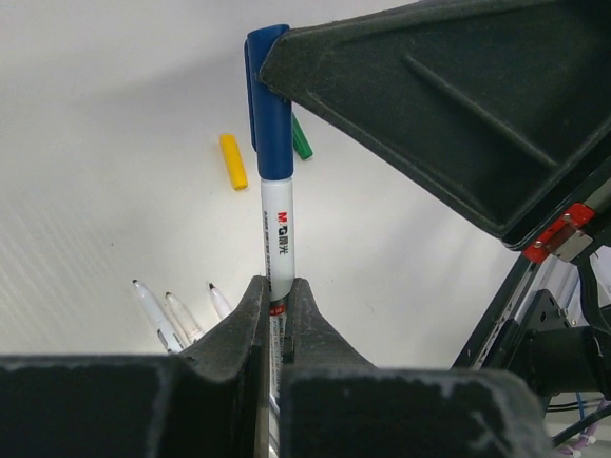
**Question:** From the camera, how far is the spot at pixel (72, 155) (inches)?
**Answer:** 9.8 in

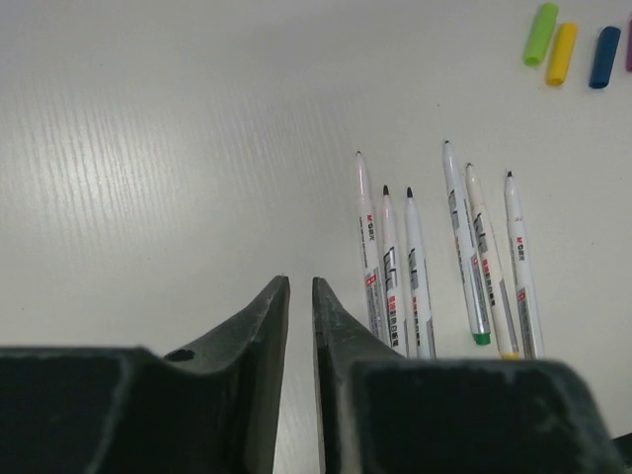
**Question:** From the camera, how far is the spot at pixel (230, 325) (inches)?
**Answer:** 3.8 in

